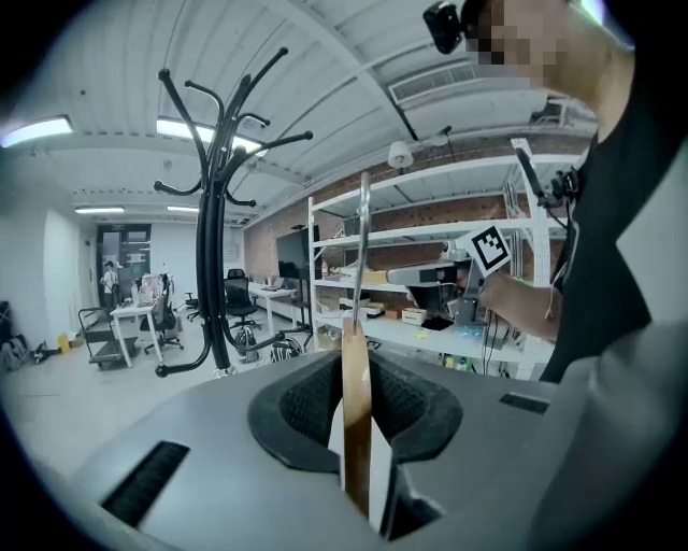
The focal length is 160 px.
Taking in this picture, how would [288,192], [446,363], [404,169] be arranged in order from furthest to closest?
[288,192], [404,169], [446,363]

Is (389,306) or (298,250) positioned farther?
(298,250)

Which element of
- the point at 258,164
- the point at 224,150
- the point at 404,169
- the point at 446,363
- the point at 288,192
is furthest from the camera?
the point at 288,192

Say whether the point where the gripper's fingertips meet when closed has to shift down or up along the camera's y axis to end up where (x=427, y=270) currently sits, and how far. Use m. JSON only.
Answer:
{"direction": "up", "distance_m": 0.056}

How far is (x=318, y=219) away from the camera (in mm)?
2640

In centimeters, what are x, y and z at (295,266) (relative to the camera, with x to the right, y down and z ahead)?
(-80.2, -9.6, 245.6)

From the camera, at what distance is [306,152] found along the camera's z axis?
2094mm

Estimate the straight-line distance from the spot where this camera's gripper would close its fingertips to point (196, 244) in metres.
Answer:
0.315

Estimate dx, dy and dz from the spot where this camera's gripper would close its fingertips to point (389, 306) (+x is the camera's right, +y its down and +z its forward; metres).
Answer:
(0.524, 0.362, 1.824)

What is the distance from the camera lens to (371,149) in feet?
6.665

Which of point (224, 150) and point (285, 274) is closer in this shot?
point (224, 150)

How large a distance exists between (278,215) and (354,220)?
7.302ft

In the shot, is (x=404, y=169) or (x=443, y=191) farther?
(x=404, y=169)

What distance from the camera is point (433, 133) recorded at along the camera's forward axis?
128.3 cm

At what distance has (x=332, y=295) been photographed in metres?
2.620

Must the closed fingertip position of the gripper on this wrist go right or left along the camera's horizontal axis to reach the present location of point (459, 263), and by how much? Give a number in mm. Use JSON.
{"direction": "right", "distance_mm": 166}

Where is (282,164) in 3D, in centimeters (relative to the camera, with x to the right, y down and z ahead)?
(-108.8, -183.6, 233.5)

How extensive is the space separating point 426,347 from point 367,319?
0.701m

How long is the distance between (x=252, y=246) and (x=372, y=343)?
14.827 feet

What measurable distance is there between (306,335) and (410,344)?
188.5 cm

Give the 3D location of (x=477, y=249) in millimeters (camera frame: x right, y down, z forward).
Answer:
(190, -34, 196)

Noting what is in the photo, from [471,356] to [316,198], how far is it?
9.797 feet

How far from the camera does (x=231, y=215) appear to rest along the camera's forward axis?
3980mm

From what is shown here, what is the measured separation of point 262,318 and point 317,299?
1661 mm

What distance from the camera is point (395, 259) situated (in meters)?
1.887

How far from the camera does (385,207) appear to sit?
183.1cm

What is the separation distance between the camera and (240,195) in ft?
10.629
